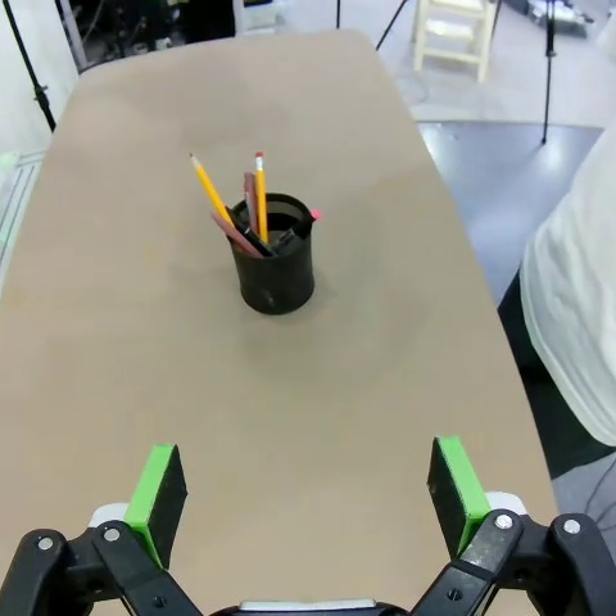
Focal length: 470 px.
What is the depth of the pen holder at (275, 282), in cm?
48.6
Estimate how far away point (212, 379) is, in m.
0.458
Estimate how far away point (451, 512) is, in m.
0.124
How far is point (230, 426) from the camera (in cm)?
43.2
